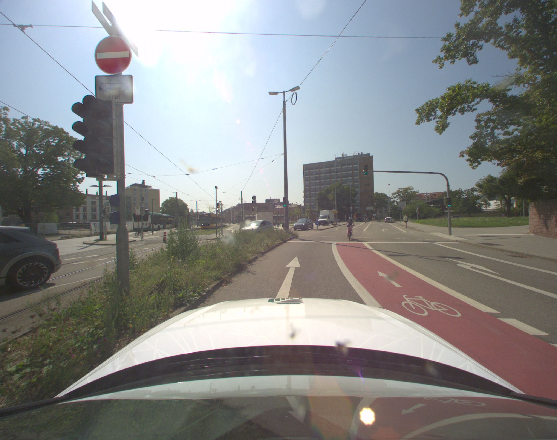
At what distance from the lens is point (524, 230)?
17715 mm

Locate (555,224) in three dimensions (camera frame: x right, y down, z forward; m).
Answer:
(16.02, 0.35, 12.21)

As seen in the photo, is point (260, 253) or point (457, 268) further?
point (260, 253)

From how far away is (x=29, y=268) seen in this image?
5.02 m

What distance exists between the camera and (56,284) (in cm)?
533

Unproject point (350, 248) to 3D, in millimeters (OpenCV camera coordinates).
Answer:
(3473, 1490, 10616)

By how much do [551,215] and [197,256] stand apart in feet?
65.6

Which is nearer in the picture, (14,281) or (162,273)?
(162,273)

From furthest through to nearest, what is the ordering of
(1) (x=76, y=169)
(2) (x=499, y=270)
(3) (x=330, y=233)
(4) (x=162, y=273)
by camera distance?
1. (1) (x=76, y=169)
2. (3) (x=330, y=233)
3. (2) (x=499, y=270)
4. (4) (x=162, y=273)

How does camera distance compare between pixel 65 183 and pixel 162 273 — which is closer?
pixel 162 273

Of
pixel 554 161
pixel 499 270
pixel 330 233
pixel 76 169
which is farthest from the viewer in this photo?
pixel 76 169

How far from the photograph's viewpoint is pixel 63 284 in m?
5.28

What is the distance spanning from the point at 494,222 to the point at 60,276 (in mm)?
43190

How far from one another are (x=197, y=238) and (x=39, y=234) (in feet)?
12.4

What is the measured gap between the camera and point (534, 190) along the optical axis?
13.0 metres

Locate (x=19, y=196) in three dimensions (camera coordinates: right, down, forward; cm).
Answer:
(-4277, -364, 3387)

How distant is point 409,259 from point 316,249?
161 inches

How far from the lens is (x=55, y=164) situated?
37.3 meters

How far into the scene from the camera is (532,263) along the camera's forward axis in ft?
23.0

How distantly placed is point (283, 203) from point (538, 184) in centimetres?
1598

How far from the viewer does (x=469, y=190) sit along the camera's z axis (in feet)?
256

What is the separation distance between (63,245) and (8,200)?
47.8 m

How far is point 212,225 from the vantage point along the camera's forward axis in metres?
45.2
